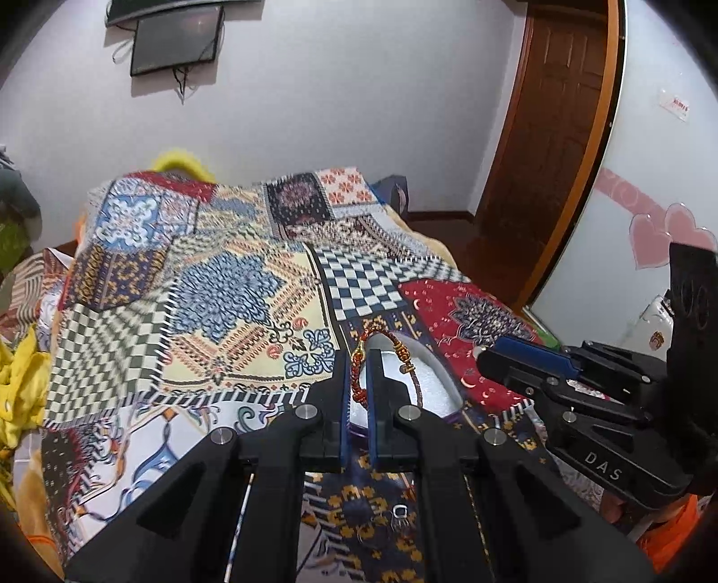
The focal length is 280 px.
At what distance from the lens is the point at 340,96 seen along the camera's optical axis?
1.129 m

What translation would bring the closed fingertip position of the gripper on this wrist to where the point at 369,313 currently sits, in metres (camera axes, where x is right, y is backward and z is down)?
(0.011, -0.166, -0.008)

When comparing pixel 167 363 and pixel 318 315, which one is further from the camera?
pixel 318 315

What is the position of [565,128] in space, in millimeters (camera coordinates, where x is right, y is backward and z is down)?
(1279, -1134, -1004)

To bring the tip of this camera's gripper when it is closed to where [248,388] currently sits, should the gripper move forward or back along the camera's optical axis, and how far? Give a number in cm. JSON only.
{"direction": "forward", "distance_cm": 6.8}

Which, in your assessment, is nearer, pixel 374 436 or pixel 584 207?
pixel 374 436

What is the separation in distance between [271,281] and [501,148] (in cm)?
204.0

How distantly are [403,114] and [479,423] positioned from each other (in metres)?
1.593

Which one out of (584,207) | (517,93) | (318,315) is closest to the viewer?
(318,315)

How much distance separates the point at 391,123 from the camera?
1351mm

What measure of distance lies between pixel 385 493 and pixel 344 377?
126 mm

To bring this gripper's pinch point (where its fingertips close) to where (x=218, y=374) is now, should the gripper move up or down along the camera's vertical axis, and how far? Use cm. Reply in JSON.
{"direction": "down", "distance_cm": 3.4}

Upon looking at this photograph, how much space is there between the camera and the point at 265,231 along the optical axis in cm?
51.3

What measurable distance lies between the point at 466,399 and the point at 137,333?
0.318m

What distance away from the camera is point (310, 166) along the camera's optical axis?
132.9 centimetres

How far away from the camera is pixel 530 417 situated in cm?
19.3

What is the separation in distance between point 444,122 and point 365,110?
567 mm

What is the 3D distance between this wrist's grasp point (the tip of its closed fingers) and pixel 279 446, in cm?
7.3

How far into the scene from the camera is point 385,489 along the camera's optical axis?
0.156 meters

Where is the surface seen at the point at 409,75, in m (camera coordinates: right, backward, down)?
(0.276, -1.168, -1.182)

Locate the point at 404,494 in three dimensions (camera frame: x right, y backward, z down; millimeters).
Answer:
(31, -153, 145)

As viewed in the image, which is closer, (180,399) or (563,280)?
(180,399)

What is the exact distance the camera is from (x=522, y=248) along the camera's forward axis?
1680 millimetres

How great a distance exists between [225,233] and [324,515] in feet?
1.389

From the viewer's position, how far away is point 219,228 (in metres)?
0.449

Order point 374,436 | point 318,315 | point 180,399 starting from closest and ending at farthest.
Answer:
point 374,436, point 180,399, point 318,315

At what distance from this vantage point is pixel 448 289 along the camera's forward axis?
0.346 metres
